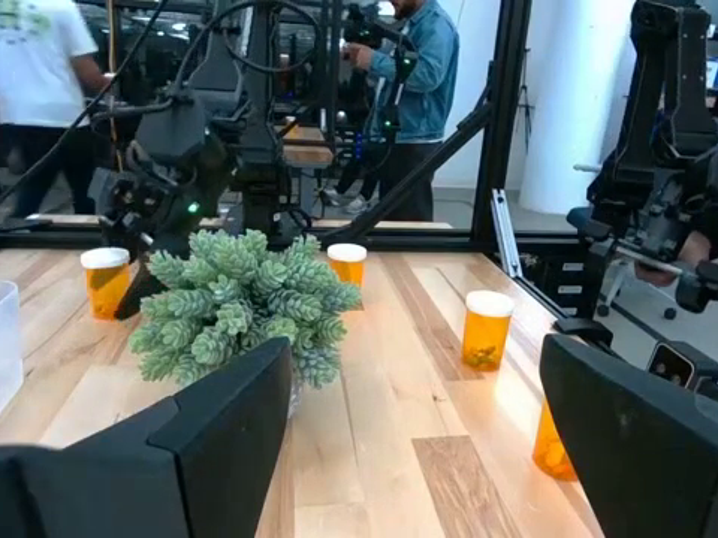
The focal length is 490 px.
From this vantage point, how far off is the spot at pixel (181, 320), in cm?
approximately 32.0 cm

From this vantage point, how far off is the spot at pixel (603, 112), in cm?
approximately 333.0 cm

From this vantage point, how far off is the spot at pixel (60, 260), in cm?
approximately 68.4 cm

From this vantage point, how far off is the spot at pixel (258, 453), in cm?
approximately 8.5 cm

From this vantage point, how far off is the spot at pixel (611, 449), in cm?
approximately 7.7 cm

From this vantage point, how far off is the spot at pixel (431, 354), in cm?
approximately 48.8 cm

